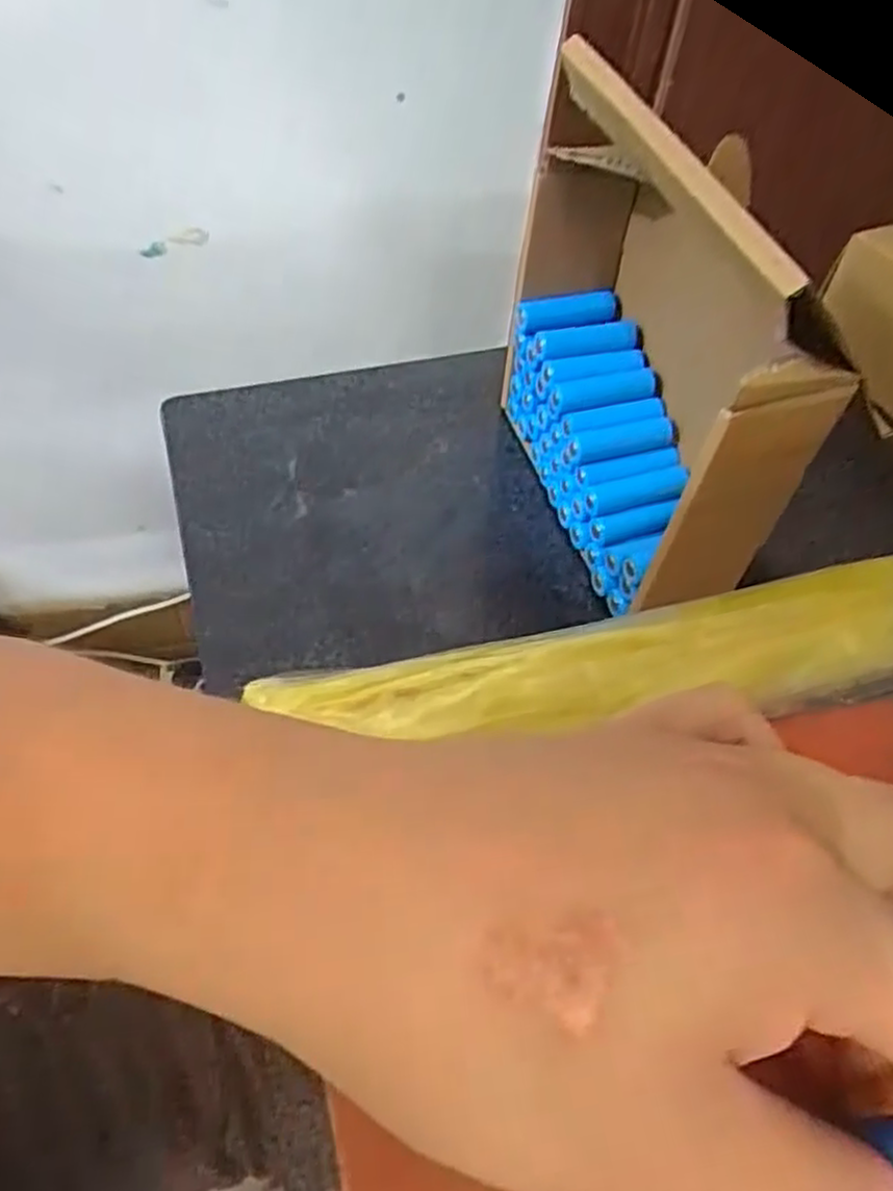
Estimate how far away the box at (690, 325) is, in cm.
34.6
